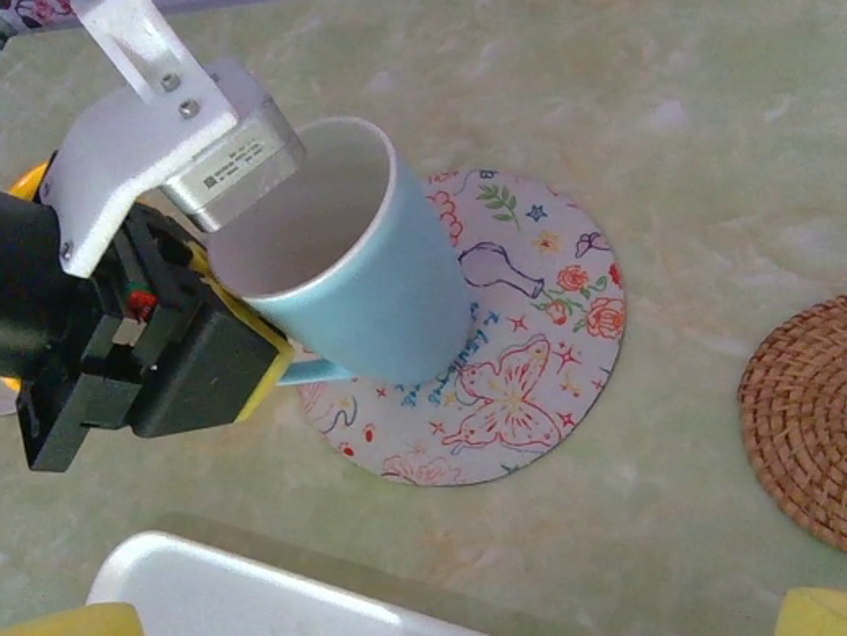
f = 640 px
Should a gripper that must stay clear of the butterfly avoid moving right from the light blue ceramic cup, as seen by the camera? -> Yes
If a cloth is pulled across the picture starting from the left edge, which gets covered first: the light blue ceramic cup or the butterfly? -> The light blue ceramic cup
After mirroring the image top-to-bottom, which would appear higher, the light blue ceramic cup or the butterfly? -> The butterfly
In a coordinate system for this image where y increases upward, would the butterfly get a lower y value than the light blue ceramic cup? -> Yes
